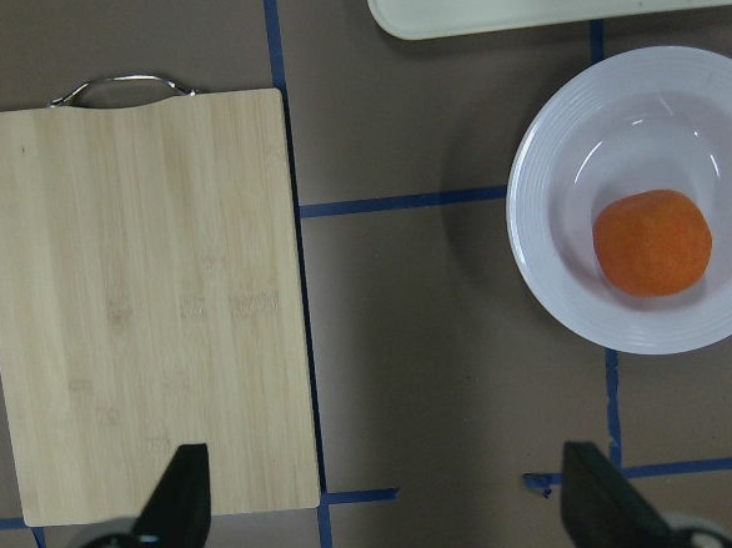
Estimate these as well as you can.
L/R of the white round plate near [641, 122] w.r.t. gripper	right
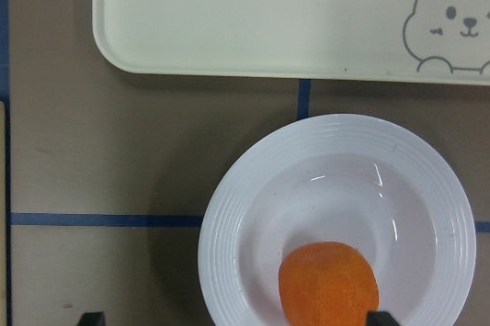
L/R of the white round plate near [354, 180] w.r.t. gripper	right
